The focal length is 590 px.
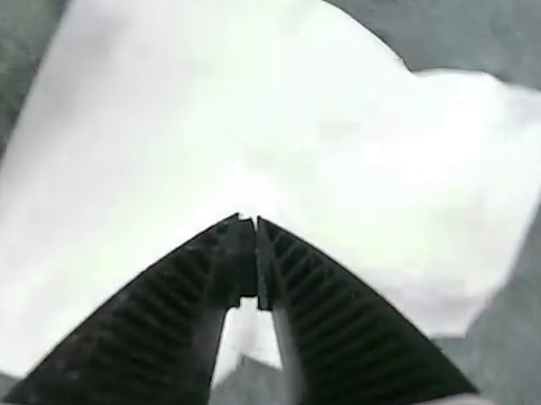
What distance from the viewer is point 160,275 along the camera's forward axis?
0.373 ft

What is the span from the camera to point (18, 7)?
19.2 cm

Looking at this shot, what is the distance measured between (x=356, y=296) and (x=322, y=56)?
0.398 ft

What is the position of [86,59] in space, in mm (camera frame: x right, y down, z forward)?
(-62, -48, 198)

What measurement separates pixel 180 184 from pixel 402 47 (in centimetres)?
9.4

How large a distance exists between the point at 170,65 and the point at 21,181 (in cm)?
6.3

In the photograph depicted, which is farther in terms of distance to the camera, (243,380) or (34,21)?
(243,380)

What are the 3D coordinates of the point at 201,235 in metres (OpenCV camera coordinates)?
(-0.015, 0.007, 0.126)

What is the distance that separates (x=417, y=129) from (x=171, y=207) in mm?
94

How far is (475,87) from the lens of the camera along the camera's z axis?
0.217 metres

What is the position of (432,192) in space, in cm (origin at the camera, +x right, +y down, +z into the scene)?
(6.1, -0.4, 22.1)

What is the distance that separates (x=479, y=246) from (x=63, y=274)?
0.502 ft

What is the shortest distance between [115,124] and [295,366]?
0.419 feet

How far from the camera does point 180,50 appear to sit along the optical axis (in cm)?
20.0

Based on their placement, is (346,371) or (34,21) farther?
(34,21)

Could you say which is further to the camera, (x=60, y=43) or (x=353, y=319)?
(x=60, y=43)

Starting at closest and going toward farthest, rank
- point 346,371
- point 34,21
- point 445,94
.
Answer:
1. point 346,371
2. point 34,21
3. point 445,94

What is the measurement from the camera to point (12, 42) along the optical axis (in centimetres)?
19.4

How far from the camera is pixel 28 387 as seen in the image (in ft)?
0.285

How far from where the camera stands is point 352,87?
211 millimetres

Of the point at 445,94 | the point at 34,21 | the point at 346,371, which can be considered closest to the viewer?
the point at 346,371

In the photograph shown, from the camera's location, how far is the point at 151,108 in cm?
20.0

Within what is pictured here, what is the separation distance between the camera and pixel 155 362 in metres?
0.092
